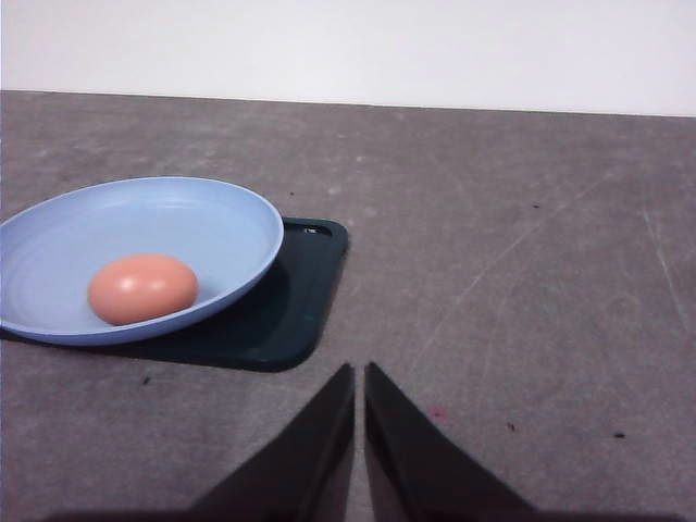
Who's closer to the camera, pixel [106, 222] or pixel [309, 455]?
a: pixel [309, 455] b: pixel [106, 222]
a
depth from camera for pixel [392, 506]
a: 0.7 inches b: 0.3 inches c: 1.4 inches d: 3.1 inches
d
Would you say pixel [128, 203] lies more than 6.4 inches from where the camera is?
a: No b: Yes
b
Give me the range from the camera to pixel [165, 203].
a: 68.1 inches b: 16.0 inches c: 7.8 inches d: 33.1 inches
b
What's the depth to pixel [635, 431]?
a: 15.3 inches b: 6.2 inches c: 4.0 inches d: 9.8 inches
d
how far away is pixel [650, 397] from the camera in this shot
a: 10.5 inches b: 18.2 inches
a
